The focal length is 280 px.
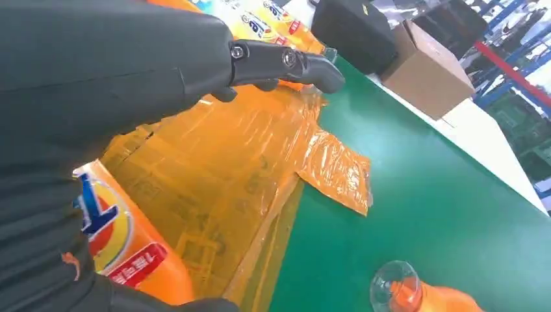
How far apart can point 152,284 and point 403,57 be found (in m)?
0.739

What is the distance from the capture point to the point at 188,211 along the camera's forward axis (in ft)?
0.837

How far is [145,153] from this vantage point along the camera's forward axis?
26.7cm

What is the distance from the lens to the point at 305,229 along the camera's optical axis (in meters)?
0.317

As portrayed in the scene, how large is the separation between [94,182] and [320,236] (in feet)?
0.764

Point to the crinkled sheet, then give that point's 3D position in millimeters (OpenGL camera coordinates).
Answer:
(246, 168), at (-38, -13, -324)

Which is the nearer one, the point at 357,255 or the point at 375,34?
the point at 357,255

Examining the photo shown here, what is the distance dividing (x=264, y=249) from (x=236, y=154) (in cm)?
11.6

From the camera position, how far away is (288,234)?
29.9 cm

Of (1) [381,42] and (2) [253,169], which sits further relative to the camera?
(1) [381,42]

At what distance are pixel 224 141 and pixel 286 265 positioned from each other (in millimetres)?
156

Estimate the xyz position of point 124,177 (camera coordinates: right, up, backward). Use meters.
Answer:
(-0.136, -0.018, -0.242)

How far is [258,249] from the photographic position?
27.0 cm

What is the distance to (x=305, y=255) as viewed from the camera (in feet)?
0.967

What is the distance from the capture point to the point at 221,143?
1.074 ft

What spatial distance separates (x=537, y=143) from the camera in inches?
97.42

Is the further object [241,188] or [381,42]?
[381,42]

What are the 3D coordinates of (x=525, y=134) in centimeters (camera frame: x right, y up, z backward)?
(221.4, 21.2, -247.5)
